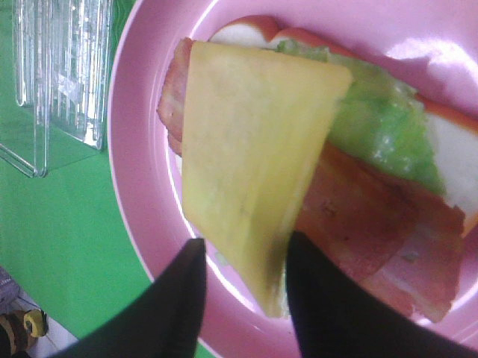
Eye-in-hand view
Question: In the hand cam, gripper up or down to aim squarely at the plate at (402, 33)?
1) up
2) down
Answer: 1)

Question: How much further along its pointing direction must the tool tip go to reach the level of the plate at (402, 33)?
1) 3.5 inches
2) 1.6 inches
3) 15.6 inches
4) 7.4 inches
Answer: 2)

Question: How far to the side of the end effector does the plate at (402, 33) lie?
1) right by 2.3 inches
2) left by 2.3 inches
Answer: 1)

